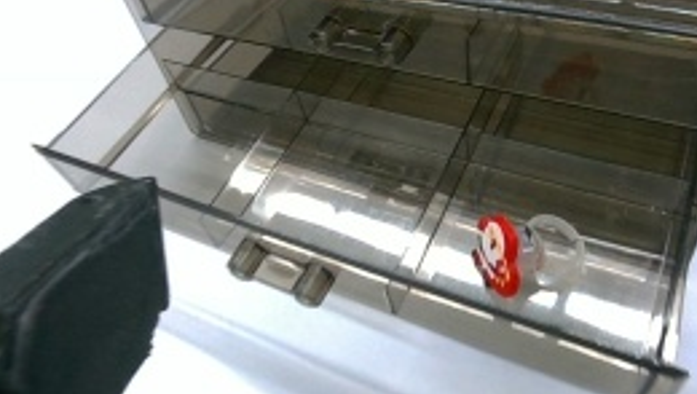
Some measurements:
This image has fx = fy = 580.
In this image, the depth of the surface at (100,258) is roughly 2.8 inches.
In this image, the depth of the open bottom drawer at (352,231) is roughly 9.9 inches.
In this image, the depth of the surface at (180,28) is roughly 9.6 inches.
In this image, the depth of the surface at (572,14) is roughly 6.1 inches.
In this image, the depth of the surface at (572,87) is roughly 6.7 inches.
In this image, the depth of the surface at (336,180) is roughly 10.7 inches.
